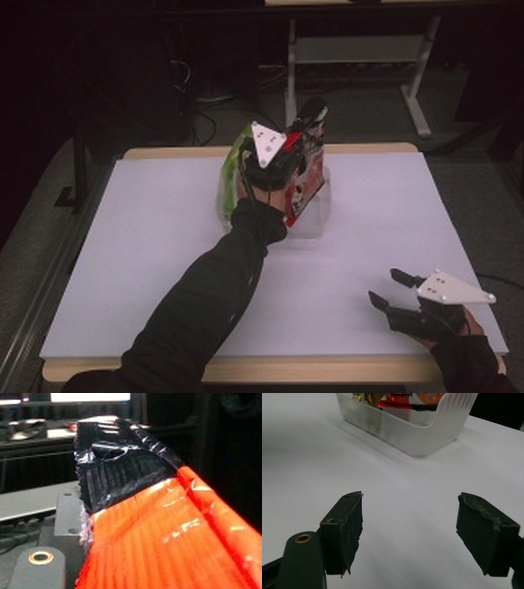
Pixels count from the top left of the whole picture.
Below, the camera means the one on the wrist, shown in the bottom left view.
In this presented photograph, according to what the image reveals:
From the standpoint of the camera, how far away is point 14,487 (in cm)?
172.0

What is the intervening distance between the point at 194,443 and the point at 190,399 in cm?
19.7

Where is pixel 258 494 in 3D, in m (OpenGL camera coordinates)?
(0.532, -0.018, -1.377)

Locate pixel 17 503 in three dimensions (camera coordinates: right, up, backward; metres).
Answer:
(-0.634, -0.069, -1.582)

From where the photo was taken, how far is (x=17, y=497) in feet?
5.160

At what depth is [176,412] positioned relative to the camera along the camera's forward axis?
1407 millimetres

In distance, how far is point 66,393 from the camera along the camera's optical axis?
1.527m

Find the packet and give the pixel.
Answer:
(169,561)

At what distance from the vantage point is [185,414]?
141.9 cm

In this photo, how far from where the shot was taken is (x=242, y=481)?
4.681 feet

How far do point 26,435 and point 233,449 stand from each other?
2.997 ft

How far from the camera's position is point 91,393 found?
5.285ft

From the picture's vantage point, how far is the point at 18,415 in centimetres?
163.2
